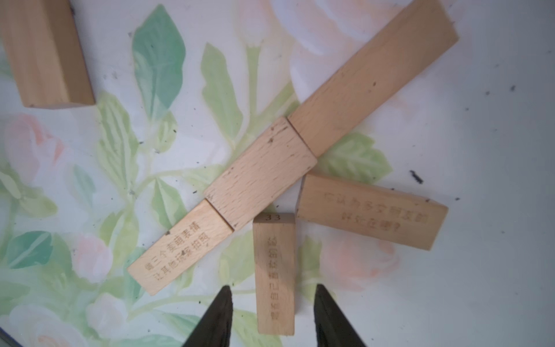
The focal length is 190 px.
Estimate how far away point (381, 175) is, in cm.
11.5
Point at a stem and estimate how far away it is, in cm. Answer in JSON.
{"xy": [174, 172], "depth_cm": 12.7}
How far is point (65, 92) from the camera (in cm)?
11.1
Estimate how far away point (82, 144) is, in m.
0.13
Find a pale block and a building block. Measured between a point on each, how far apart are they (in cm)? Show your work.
Pale block: at (278, 158), depth ≈ 10.4 cm
Building block: at (274, 235), depth ≈ 11.5 cm
Difference in the image plane ≈ 4.1 cm
Depth difference = 11.5 - 10.4 = 1.1 cm
Total distance = √(difference in the image plane² + depth difference²) = √(4.1² + 1.1²) = 4.2 cm
